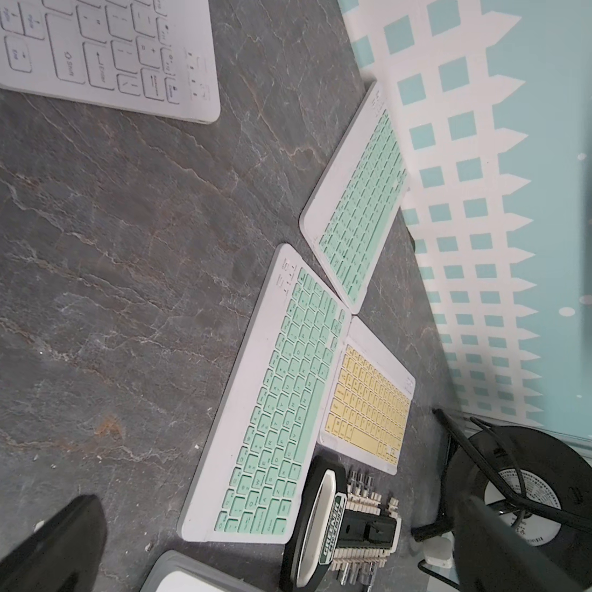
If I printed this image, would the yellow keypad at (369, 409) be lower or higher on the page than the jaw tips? The yellow keypad at (369, 409) is higher in the image.
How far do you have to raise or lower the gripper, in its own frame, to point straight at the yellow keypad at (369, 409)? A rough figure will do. Shift 0.24 metres down.
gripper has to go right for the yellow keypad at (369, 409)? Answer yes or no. yes
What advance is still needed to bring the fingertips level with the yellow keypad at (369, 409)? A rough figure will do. I'd say 0.32 metres.
